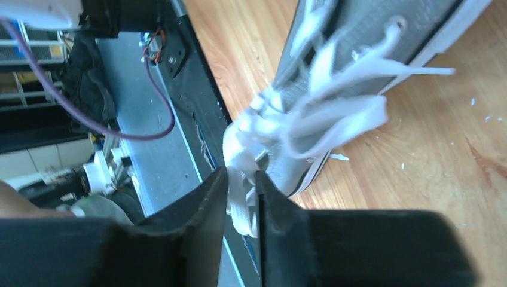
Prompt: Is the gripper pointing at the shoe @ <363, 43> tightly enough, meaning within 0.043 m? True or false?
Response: False.

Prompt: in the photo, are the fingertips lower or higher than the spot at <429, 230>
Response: Higher.

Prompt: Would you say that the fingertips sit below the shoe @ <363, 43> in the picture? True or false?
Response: True.

